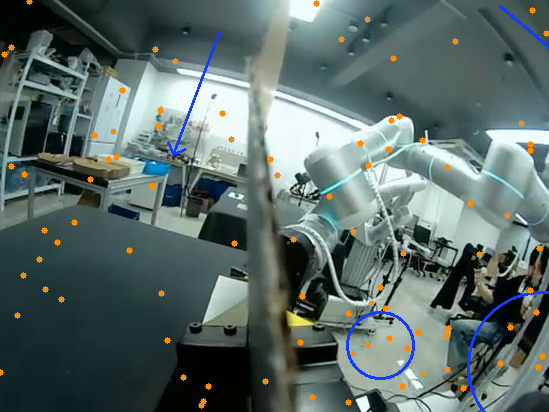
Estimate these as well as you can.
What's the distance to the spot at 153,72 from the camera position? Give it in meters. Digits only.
3.81
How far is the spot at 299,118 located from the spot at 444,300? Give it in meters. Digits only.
4.04
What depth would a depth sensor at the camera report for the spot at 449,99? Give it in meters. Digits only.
3.19
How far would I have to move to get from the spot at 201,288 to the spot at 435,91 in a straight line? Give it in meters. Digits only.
4.52
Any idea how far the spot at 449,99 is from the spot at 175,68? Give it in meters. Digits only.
4.97
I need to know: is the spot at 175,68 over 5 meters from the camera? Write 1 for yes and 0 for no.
0
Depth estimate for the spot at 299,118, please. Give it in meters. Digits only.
4.69
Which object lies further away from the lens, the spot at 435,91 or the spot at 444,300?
spot at 435,91
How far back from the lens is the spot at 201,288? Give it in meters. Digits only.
0.45
